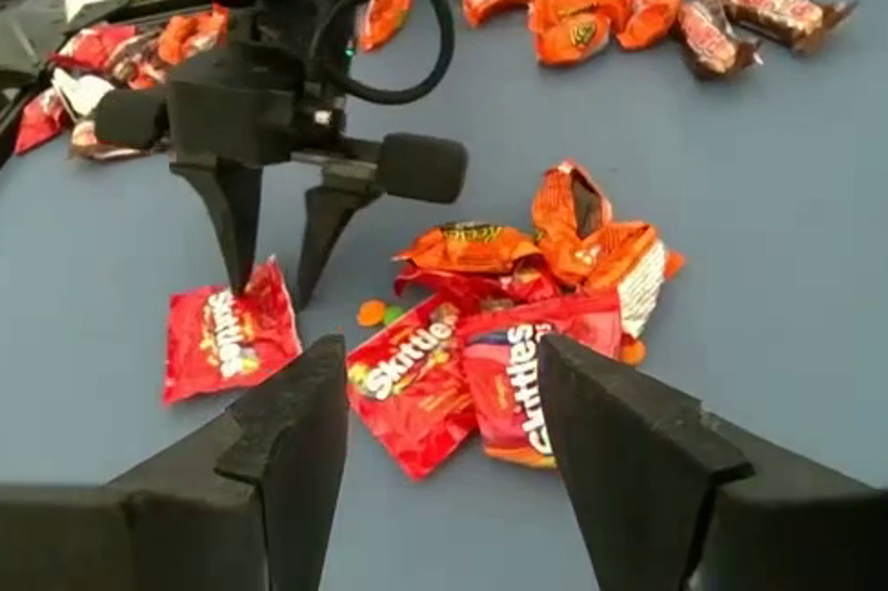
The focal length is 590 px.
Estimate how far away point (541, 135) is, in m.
0.38
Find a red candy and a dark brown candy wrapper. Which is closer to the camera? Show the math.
Red candy: at (235, 344), depth: about 31.0 cm
Dark brown candy wrapper: at (717, 53), depth: about 36.6 cm
Compare the depths: 31.0 < 36.6
Closer to the camera: red candy
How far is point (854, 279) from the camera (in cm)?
26.8
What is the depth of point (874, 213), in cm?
28.9
